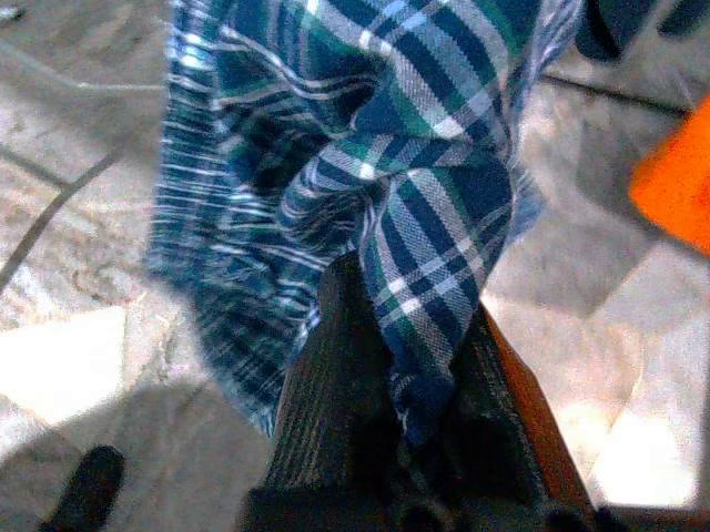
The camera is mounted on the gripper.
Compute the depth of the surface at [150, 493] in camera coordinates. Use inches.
25.5 in
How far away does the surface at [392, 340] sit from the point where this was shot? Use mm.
61 mm
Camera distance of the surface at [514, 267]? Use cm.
83.3 cm
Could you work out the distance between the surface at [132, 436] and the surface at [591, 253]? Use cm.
84.8 cm
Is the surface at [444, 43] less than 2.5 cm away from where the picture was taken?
nope
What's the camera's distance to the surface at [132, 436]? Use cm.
67.9 cm
